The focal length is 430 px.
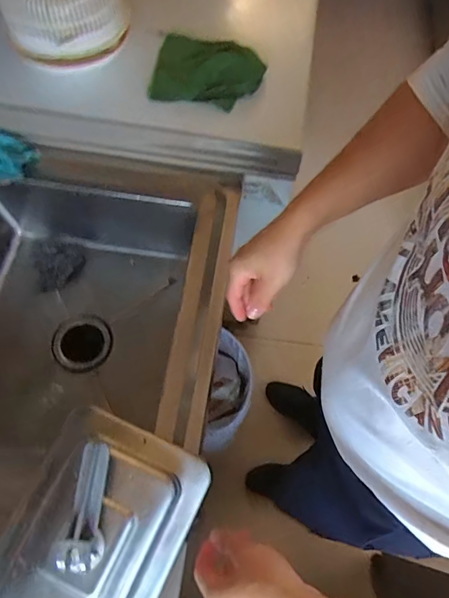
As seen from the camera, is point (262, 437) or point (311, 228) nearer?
point (311, 228)

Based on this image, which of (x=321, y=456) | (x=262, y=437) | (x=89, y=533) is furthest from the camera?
(x=262, y=437)

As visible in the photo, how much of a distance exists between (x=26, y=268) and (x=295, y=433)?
3.153 feet

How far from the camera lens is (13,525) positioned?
51.4cm

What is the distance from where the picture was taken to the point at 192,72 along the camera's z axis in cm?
78.4

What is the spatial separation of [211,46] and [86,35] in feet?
0.718

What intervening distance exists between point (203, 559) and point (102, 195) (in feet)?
2.074

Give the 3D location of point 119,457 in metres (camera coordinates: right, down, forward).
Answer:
(-0.129, 0.198, 0.517)

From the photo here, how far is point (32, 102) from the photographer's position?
29.43 inches

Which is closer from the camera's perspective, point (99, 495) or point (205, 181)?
point (99, 495)

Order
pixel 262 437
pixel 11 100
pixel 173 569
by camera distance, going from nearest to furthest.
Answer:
pixel 173 569
pixel 11 100
pixel 262 437

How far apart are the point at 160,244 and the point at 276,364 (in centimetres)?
73.5

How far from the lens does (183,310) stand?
70.8 cm

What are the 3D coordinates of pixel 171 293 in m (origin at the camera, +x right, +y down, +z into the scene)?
(-0.111, -0.009, 0.914)

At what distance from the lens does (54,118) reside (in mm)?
747

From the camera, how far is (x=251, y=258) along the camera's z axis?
0.489m

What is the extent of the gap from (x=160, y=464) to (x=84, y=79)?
0.637 m

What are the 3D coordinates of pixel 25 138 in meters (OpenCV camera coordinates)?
(-0.351, -0.281, 0.791)

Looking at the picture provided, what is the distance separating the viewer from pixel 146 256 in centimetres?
95.5

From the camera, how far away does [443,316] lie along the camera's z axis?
0.839 feet

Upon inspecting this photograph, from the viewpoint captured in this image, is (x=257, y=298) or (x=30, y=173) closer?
(x=257, y=298)

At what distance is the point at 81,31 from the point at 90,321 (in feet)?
1.634

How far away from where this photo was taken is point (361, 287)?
1.305 ft
